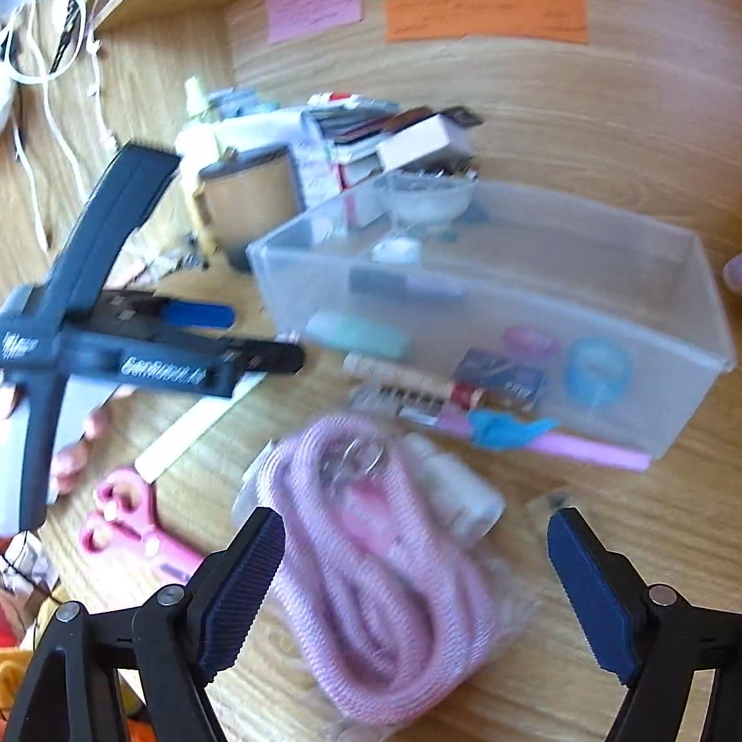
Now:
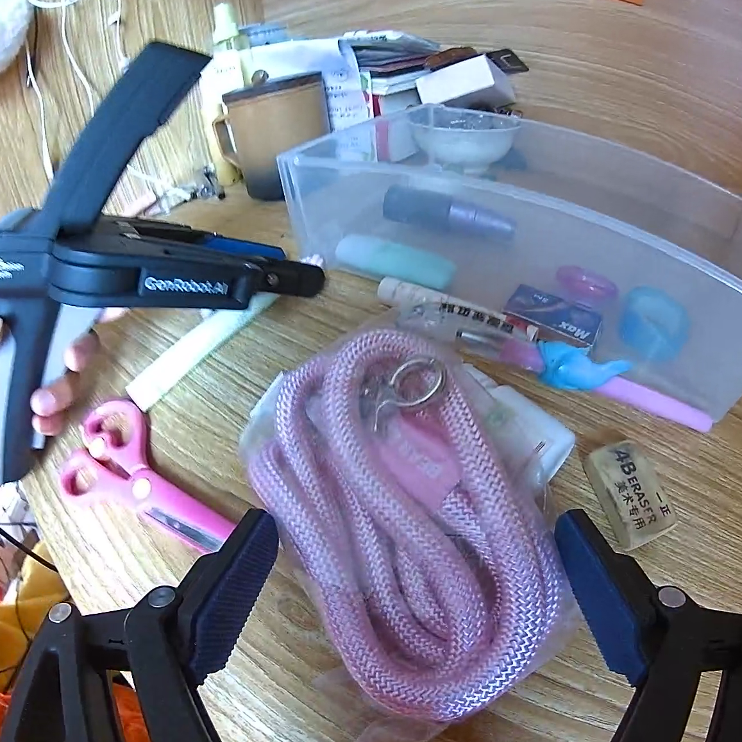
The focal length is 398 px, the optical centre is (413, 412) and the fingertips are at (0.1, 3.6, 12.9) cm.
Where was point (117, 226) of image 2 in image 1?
[113, 306]
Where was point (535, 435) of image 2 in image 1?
[458, 501]
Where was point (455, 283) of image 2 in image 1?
[411, 353]
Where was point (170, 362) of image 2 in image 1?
[172, 436]
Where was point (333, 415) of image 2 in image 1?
[301, 485]
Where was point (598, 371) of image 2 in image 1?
[527, 431]
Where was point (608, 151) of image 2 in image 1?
[559, 201]
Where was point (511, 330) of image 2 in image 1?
[442, 405]
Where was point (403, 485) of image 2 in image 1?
[357, 539]
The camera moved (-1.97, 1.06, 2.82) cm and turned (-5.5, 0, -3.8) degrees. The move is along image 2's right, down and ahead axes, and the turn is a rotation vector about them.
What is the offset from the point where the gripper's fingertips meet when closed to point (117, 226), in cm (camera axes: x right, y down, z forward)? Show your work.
Same point in image 1: (113, 306)
Lens distortion: too large to triangulate
Depth ≈ 11.5 cm
Right of the camera ≈ -12.1 cm
Down from the camera ≈ -7.6 cm
From the fingertips = (right, down, depth) - fingertips = (-12.1, -7.6, 11.5) - (0.1, 3.6, 12.9) = (-12.2, -11.2, -1.4) cm
Between the fingers? no
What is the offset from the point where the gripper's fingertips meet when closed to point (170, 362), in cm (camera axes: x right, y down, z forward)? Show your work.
Same point in image 1: (172, 436)
Lens distortion: too large to triangulate
Depth ≈ 18.0 cm
Right of the camera ≈ -12.8 cm
Down from the camera ≈ -2.7 cm
From the fingertips = (right, down, depth) - fingertips = (-12.8, -2.7, 18.0) - (0.1, 3.6, 12.9) = (-12.9, -6.3, 5.1) cm
Between the fingers? no
